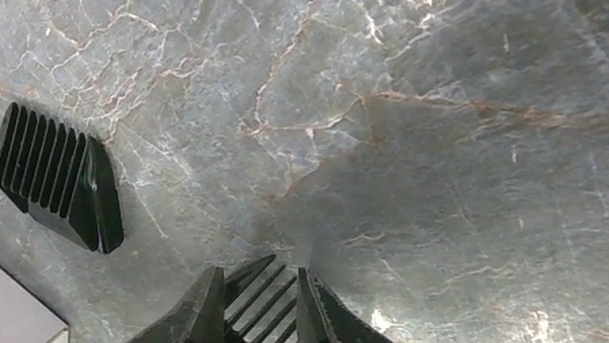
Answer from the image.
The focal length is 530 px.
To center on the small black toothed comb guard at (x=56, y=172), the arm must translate left.
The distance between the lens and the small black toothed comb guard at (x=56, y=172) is 18.3 centimeters.
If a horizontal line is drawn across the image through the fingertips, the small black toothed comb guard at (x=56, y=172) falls above it.
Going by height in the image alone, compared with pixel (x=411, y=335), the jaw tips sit higher.
